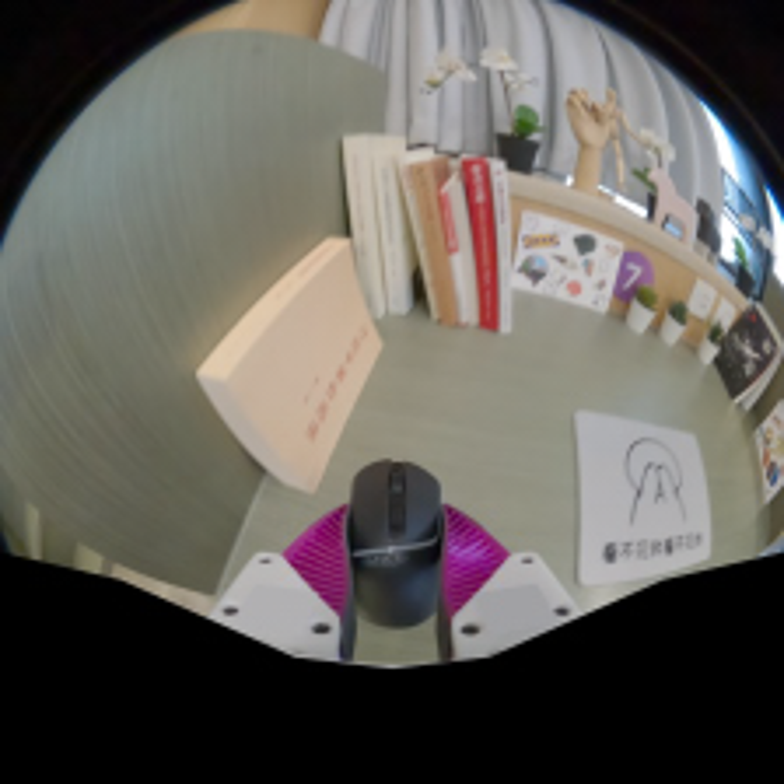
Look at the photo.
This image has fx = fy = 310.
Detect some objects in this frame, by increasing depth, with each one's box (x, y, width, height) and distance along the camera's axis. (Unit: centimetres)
- white book: [196, 238, 186, 256], 22.8 cm
- white book: [490, 158, 21, 174], 25.6 cm
- red book: [462, 158, 38, 171], 26.2 cm
- white book: [343, 133, 42, 185], 27.7 cm
- beige book: [410, 154, 52, 172], 27.9 cm
- white book: [399, 147, 39, 175], 29.0 cm
- white book: [441, 172, 39, 154], 30.4 cm
- white book: [371, 136, 45, 179], 34.1 cm
- small potted plant: [626, 287, 32, 45], 40.9 cm
- sticker sheet: [511, 210, 112, 102], 44.8 cm

